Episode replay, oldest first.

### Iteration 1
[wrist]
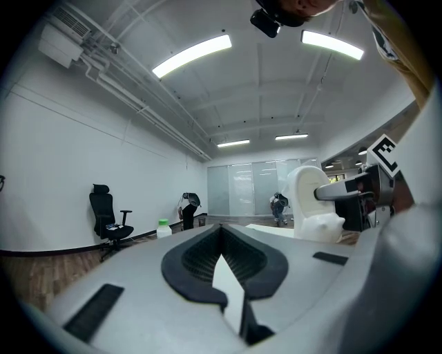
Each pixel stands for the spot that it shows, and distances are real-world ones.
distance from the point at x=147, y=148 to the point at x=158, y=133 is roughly 0.65 m
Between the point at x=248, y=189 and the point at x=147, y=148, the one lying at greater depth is the point at x=248, y=189.

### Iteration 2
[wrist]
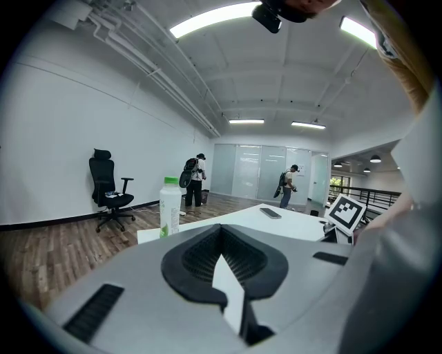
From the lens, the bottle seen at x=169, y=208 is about 0.26 m away.
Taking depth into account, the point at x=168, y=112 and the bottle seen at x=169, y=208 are 3.08 m apart.
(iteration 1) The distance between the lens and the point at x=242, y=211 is 4.50 m.
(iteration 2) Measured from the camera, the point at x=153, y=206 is 2.32 m away.
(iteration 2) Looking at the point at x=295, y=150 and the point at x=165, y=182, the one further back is the point at x=295, y=150.
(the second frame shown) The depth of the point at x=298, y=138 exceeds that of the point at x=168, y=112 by 1.37 m.
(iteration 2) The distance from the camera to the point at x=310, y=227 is 0.42 m.
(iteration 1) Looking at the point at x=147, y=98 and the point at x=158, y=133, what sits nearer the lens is the point at x=147, y=98.
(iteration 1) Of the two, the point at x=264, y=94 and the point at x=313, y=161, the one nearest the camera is the point at x=264, y=94.
